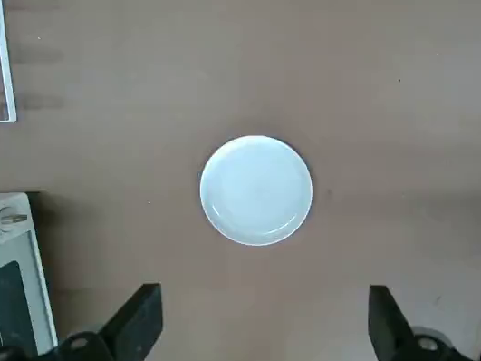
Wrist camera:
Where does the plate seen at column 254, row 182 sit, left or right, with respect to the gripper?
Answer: left
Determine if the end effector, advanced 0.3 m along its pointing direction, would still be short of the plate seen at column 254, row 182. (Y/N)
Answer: Y
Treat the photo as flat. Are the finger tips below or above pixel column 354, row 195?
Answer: below
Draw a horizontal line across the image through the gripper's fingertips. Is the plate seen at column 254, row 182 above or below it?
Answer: above
